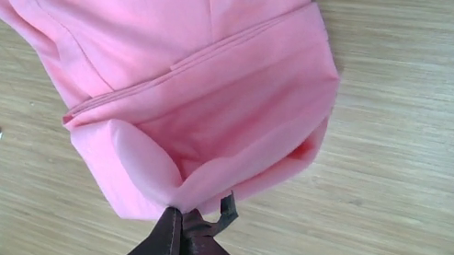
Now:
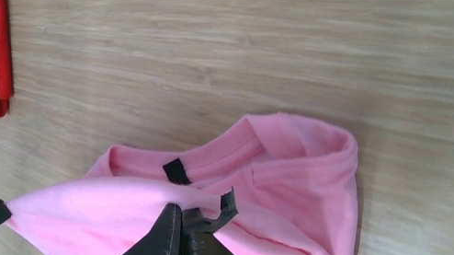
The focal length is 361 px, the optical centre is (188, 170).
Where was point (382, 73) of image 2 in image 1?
out of view
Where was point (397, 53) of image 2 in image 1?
out of view
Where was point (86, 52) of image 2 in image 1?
out of view
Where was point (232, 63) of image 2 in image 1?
out of view
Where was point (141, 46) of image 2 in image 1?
out of view
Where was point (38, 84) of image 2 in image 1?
out of view
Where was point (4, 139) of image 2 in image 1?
out of view
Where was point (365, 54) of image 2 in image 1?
out of view
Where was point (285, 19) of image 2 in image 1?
out of view
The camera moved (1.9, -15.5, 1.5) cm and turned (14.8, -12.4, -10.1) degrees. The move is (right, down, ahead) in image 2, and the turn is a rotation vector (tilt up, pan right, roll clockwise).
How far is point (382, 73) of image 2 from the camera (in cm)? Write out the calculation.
Match in image 1: out of view, so can't triangulate
Estimated depth ≈ 18.2 cm
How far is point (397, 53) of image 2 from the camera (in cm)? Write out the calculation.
Match in image 1: out of view, so can't triangulate
Estimated depth ≈ 17.7 cm
